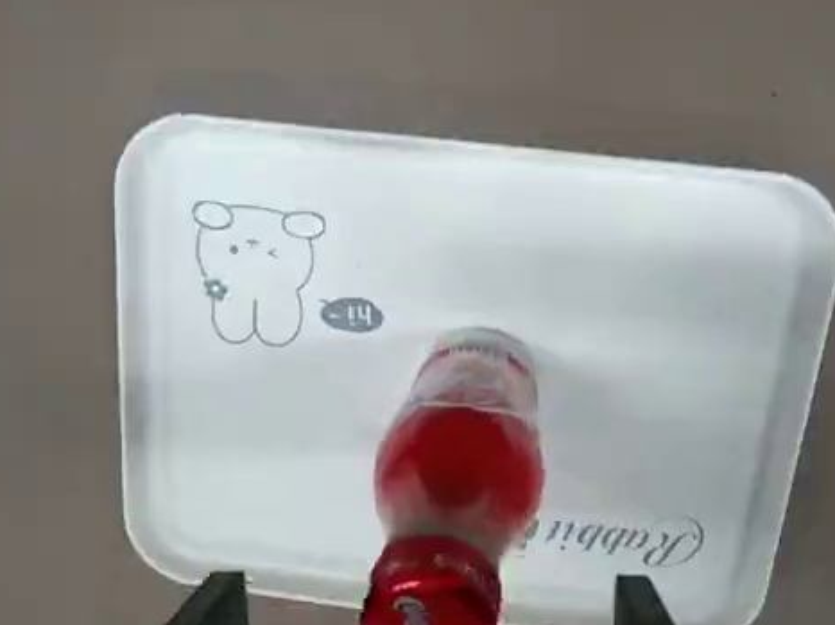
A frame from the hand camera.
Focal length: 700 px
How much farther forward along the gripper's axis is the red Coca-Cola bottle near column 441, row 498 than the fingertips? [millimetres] roughly 14 mm
